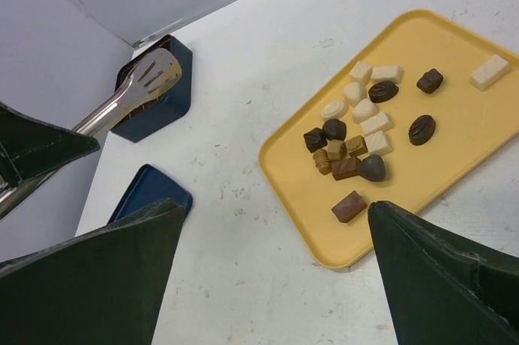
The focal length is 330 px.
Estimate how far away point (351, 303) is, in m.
0.35
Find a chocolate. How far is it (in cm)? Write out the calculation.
Pixel: (422, 127)
Opposite edges: (411, 143), (432, 117)
Size in pixels = √((432 - 411)² + (143 - 117)²) = 33 px
True size ≈ 3.5 cm
Depth = focal length · true size / size in pixels = 330 · 3.5 / 33 = 35.0 cm
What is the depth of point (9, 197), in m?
0.31
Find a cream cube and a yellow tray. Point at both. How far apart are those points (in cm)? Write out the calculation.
Cream cube: pixel (379, 146), depth ≈ 37.8 cm
Yellow tray: pixel (422, 43), depth ≈ 41.2 cm
Gap in the image plane ≈ 14.9 cm
Depth gap = 41.2 - 37.8 = 3.4 cm
Distance = √(gap in the image plane² + depth gap²) = √(14.9² + 3.4²) = 15.3 cm
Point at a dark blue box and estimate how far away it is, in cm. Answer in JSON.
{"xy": [162, 111], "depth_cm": 62.9}
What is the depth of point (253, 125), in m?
0.53
